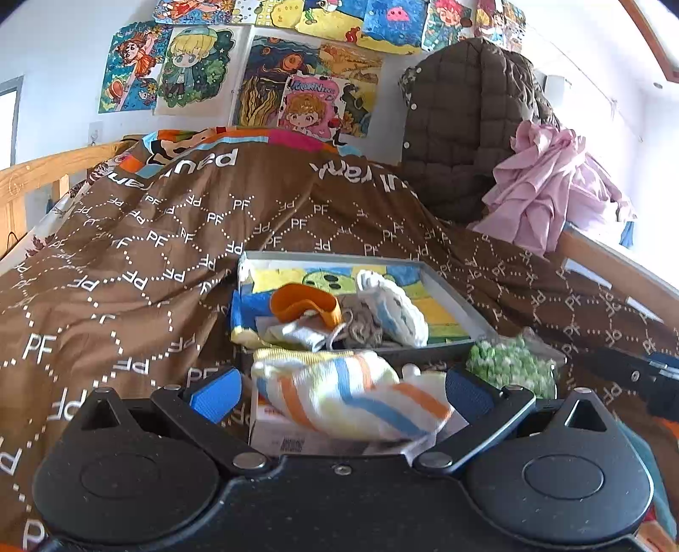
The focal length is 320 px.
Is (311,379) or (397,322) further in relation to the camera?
(397,322)

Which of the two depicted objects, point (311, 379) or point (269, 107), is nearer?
point (311, 379)

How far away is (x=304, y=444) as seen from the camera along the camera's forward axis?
9.30 inches

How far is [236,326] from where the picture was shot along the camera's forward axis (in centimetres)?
33.5

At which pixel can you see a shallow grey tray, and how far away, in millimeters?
(452, 300), 531 millimeters

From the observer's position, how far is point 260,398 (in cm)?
23.7

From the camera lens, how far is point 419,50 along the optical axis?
100.2 centimetres

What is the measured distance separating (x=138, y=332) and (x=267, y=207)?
0.421 metres

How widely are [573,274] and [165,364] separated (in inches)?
25.80

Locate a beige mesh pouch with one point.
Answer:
[363, 329]

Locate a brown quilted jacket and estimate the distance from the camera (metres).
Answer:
(467,127), 0.805 metres

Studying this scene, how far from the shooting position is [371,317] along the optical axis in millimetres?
394

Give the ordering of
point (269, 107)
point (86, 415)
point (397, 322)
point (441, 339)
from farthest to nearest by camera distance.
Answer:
point (269, 107) > point (441, 339) > point (397, 322) > point (86, 415)

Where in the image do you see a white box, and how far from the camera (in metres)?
[293, 440], 0.232 metres

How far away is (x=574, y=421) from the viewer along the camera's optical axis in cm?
7.5

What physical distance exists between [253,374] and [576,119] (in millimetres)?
2100

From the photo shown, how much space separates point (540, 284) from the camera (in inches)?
20.61

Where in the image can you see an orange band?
(304, 302)

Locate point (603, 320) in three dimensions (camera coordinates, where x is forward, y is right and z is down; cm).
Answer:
(40.1, 43.9, 4.6)

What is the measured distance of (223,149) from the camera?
678mm

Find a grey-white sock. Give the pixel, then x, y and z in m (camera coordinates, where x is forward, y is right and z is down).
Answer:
(297, 333), at (0.340, -0.050, 0.044)

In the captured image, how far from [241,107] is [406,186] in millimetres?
701

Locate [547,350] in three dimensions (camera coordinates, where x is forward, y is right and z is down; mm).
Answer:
(356, 272, 76)
